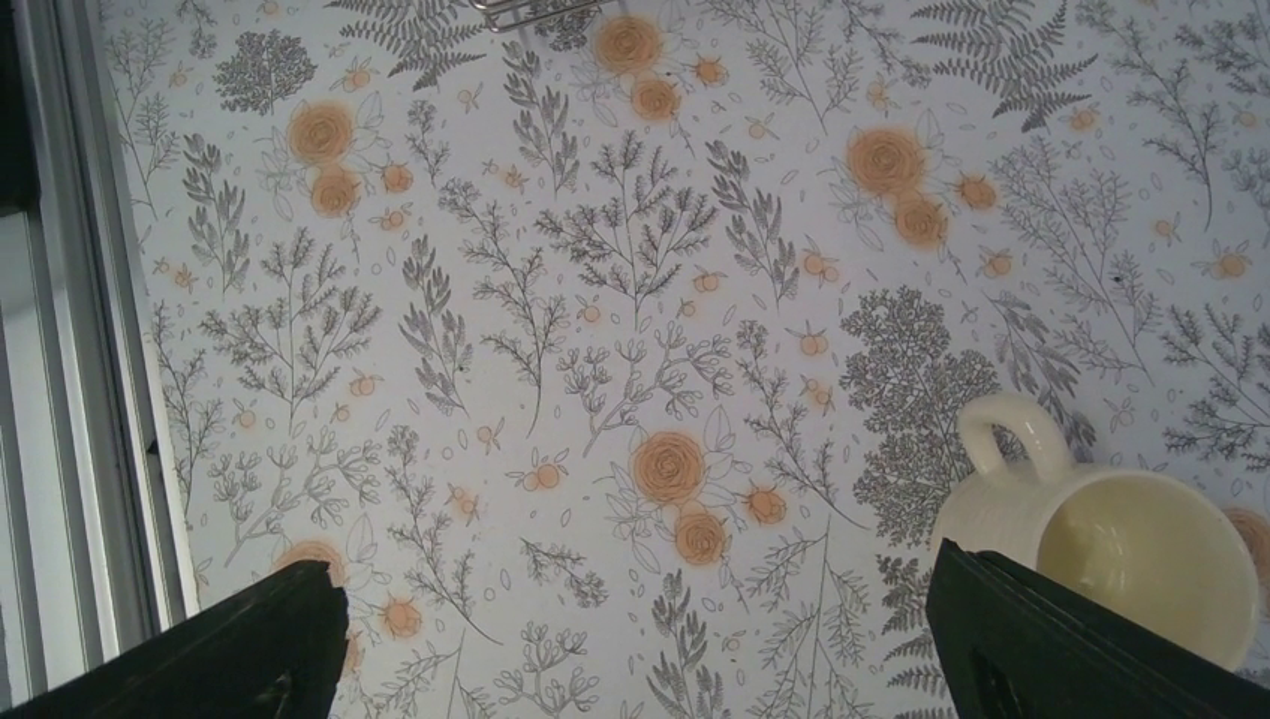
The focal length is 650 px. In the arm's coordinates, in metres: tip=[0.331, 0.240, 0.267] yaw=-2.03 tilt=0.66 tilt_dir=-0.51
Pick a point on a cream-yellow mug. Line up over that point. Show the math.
Cream-yellow mug: at (1100, 525)
Going straight down, the gripper lands at: (638, 529)
Error right in the picture ~ 0.238 m
Error up in the picture ~ 0.002 m
Picture right, in the arm's axes = (cos(yaw), sin(yaw)) = (cos(-2.03), sin(-2.03)) = (-0.443, -0.896)
Picture up, in the arm's axes = (-sin(yaw), cos(yaw)) = (0.896, -0.443)
Move = error right * picture right + error up * picture up = 0.238 * (-0.443, -0.896) + 0.002 * (0.896, -0.443) = (-0.104, -0.214) m
Target = tip + move = (0.331, 0.240) + (-0.104, -0.214) = (0.227, 0.026) m
Distance to move = sqrt((-0.104)**2 + (-0.214)**2) = 0.238 m
Lined up to begin with (within 0.02 m)? 0.238 >= 0.02, so no
